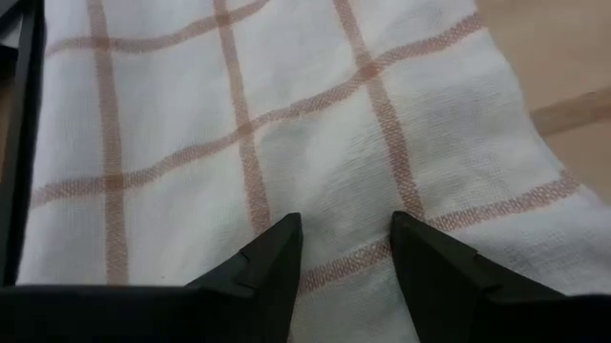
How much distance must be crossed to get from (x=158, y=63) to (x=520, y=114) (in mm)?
146

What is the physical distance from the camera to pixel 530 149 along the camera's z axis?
3.94 inches

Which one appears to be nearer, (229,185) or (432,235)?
(432,235)

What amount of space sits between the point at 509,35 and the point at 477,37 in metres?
0.015

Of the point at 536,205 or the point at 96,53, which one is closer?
the point at 536,205

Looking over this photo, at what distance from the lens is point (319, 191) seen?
104 mm

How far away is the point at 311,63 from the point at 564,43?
0.097 m

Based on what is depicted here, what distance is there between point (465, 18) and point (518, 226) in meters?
0.081

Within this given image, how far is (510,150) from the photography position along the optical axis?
101 mm

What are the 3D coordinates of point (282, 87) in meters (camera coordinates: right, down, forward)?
(-0.010, -0.035, 0.123)

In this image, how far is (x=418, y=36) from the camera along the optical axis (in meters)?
0.116

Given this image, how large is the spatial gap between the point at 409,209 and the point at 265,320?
0.059 metres

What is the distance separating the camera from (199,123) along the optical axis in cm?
12.6

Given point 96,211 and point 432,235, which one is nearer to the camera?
point 432,235

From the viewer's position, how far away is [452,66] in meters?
0.111

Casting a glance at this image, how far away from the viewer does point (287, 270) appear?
80mm

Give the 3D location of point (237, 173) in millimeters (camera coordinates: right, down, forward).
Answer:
(-26, 0, 114)

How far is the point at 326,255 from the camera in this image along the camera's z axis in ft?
0.331

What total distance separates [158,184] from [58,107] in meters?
0.053

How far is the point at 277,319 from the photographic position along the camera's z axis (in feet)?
0.236

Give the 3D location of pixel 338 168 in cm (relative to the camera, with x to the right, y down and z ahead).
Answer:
(1.0, -0.2, 10.4)
